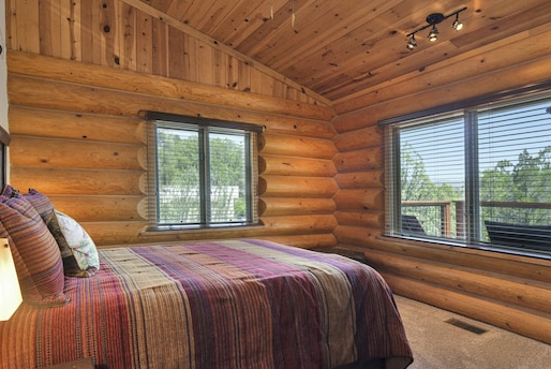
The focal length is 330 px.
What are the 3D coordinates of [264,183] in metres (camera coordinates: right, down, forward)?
(-0.14, 0.00, 4.11)

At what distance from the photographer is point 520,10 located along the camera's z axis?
2.59 meters

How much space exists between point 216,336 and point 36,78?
115 inches

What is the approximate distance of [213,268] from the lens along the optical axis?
187 cm

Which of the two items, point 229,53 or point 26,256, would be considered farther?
point 229,53

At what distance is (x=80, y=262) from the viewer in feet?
5.55

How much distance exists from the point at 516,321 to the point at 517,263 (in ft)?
1.60

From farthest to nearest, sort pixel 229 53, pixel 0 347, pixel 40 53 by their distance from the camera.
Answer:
pixel 229 53
pixel 40 53
pixel 0 347

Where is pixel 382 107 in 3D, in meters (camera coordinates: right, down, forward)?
(1.28, -0.92, 3.97)

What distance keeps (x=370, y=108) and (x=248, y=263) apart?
9.45ft

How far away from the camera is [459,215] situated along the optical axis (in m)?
3.29

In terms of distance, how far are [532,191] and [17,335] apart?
138 inches

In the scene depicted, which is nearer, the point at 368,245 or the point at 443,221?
the point at 443,221

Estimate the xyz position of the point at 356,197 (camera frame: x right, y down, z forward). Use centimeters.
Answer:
(106, 18, 432)

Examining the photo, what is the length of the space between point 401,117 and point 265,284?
9.35 feet

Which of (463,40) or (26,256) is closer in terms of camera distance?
(26,256)

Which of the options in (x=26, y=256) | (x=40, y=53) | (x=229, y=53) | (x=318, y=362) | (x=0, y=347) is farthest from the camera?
(x=229, y=53)

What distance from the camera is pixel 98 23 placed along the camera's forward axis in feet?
10.6

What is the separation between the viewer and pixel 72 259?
1676 millimetres

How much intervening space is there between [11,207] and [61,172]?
1.93 meters

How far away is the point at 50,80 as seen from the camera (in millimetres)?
3001

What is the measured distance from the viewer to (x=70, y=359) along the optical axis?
114 cm

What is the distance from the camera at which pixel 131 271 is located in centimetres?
179
